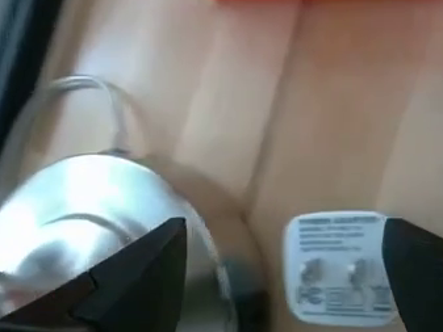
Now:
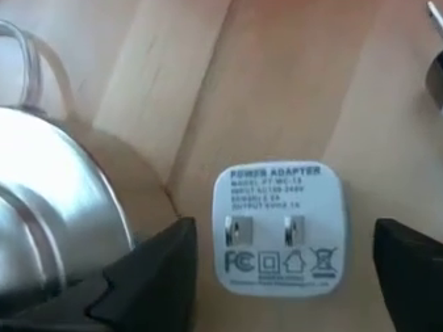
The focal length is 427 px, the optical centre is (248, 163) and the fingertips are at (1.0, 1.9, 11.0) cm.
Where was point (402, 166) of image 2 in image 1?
out of view
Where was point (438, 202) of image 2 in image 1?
out of view
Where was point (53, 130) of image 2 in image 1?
[145, 174]
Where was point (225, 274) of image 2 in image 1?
[298, 306]
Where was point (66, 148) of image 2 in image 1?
[157, 189]
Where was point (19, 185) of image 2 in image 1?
[120, 220]
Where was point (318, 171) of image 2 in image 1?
[375, 219]
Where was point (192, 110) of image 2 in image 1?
[259, 151]
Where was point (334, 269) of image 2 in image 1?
[391, 305]
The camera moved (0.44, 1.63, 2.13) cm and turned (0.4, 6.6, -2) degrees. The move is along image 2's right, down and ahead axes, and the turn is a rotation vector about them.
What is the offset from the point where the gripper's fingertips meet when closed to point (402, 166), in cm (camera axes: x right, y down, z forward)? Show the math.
Match in image 1: out of view, so can't triangulate
Estimated depth ≈ 13.6 cm
Right of the camera = (x - centre x) * depth / focal length = (402 - 248) * 13.6 / 427 = 4.9 cm
Down from the camera = (y - centre y) * depth / focal length = (166 - 163) * 13.6 / 427 = 0.1 cm
Offset = (right, down, depth) - fingertips = (4.9, 0.1, 13.6) - (1.0, 1.9, 11.0) = (3.9, -1.8, 2.6) cm
Between the fingers? no
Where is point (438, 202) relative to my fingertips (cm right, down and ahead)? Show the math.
Match in image 1: out of view, so can't triangulate
Estimated depth ≈ 13.1 cm
Right of the camera = (x - centre x) * depth / focal length = (438 - 248) * 13.1 / 427 = 5.8 cm
Down from the camera = (y - centre y) * depth / focal length = (202 - 163) * 13.1 / 427 = 1.2 cm
Offset = (right, down, depth) - fingertips = (5.8, 1.2, 13.1) - (1.0, 1.9, 11.0) = (4.8, -0.7, 2.1) cm
Between the fingers? no
